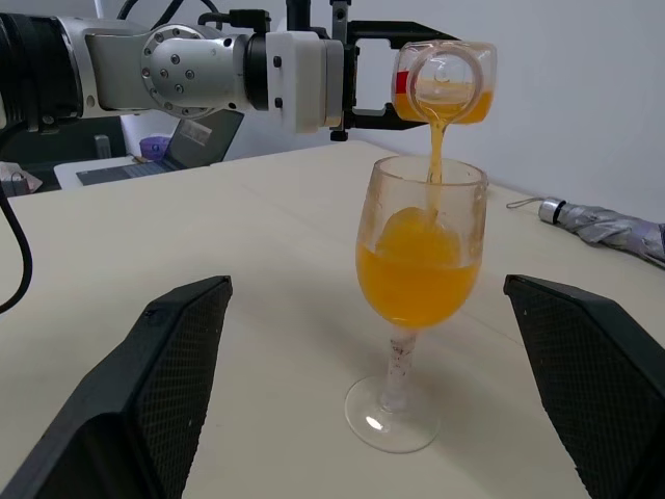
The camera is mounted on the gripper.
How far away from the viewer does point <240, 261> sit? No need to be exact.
0.45 m.
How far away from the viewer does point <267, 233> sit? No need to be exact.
0.52 m.
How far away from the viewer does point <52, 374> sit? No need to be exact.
0.30 m.
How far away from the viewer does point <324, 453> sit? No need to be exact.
0.25 m.
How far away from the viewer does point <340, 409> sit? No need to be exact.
0.28 m.
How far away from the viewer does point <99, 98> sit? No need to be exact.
0.25 m.
